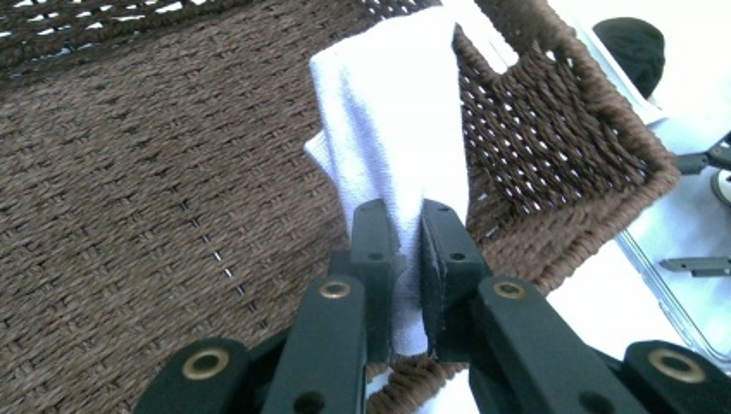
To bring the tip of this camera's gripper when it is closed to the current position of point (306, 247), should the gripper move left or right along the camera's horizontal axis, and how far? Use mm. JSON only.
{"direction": "left", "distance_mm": 48}

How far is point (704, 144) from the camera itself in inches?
14.07

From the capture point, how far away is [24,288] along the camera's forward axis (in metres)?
0.193

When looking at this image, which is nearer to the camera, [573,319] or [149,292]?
[149,292]

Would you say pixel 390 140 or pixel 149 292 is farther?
pixel 149 292

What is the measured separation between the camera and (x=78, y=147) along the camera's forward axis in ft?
0.716

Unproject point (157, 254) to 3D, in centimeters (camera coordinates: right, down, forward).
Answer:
(-12.0, 2.7, 21.5)

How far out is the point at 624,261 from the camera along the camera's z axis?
0.301m

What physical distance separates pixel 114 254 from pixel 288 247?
0.315ft

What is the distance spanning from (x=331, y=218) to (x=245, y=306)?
0.074 meters

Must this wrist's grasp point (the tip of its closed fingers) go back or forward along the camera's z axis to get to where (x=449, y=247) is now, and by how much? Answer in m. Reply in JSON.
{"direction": "back", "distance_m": 0.030}

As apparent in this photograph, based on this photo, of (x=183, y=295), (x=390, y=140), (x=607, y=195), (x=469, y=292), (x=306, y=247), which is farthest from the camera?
(x=306, y=247)

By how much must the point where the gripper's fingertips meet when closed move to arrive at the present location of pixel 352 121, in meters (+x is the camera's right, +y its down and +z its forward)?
(-0.014, -0.033, 0.000)

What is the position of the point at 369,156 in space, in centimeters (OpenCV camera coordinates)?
(0.1, -1.5, 11.3)

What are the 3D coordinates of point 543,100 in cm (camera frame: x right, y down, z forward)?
(9.7, -5.8, 20.3)

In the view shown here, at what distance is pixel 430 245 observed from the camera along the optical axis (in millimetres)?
89

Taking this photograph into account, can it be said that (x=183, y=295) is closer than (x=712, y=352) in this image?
Yes

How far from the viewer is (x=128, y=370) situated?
7.72 inches

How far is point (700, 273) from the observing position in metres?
0.278

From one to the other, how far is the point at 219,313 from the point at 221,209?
0.061 metres

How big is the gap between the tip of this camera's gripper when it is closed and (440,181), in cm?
2.1

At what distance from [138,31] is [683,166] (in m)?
0.414

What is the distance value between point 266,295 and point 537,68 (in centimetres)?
19.7

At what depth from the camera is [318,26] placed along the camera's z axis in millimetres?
281

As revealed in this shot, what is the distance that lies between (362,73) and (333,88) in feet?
0.042

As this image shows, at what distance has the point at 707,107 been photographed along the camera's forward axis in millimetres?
372

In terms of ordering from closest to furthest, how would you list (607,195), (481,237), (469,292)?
(469,292)
(607,195)
(481,237)
